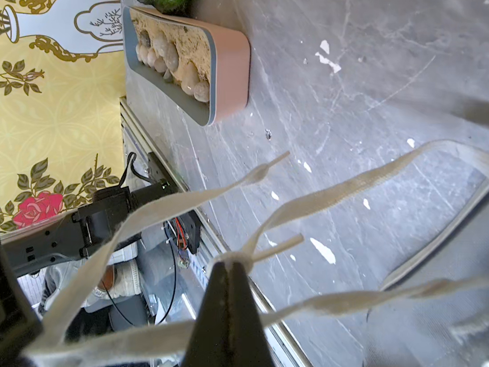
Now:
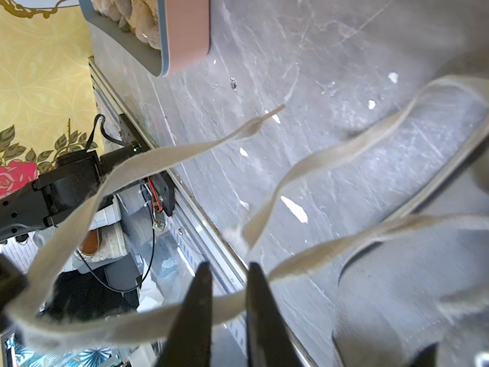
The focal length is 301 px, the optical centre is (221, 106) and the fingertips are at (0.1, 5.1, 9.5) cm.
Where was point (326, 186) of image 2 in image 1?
[353, 230]
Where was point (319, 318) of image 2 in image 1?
[345, 358]
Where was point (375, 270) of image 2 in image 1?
[400, 304]
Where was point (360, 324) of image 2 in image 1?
[388, 355]
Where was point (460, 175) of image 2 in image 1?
[466, 225]
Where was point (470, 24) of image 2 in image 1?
[469, 108]
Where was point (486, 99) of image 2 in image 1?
[480, 167]
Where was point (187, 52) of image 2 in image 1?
[229, 106]
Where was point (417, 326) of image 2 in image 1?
[436, 355]
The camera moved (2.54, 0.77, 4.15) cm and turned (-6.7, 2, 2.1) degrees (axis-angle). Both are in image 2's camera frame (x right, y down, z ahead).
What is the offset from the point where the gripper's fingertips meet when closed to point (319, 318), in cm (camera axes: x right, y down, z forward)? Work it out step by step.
Same point in image 1: (345, 358)
Lens distortion: small, but non-square pixels can throw off triangulation
Estimated depth ≈ 24.1 cm
Right of the camera ≈ 7.7 cm
Down from the camera ≈ 15.9 cm
Offset = (right, down, depth) - fingertips = (7.7, 15.9, 24.1) - (0.1, 5.1, 9.5) = (7.6, 10.8, 14.6) cm
Between the fingers? no
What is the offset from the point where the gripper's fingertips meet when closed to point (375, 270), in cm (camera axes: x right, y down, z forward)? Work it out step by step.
Same point in image 1: (400, 304)
Lens distortion: small, but non-square pixels can throw off triangulation
Estimated depth ≈ 14.3 cm
Right of the camera ≈ 7.3 cm
Down from the camera ≈ 7.3 cm
Offset = (right, down, depth) - fingertips = (7.3, 7.3, 14.3) - (0.1, 5.1, 9.5) = (7.2, 2.2, 4.8) cm
Between the fingers? no
